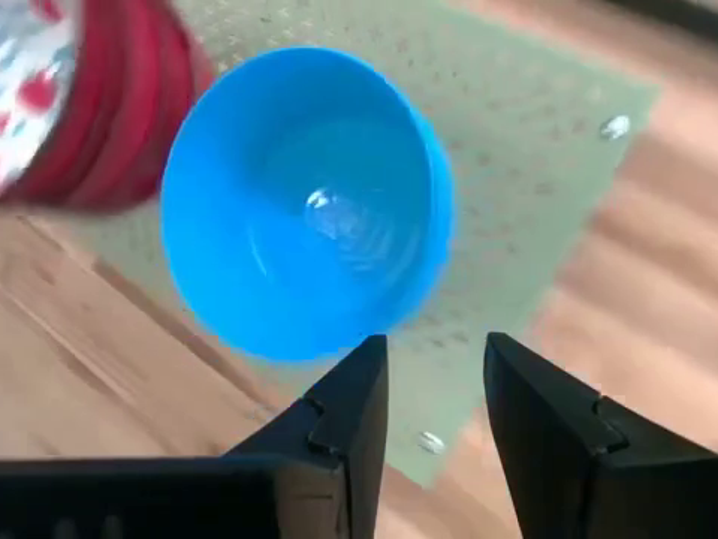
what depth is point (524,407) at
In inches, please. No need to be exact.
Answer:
3 inches
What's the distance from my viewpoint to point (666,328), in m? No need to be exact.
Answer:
0.31 meters
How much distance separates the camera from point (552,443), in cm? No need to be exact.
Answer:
7 centimeters
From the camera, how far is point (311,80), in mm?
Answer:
197 millimeters
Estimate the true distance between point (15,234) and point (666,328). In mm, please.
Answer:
639 millimeters
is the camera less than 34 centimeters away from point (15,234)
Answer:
No
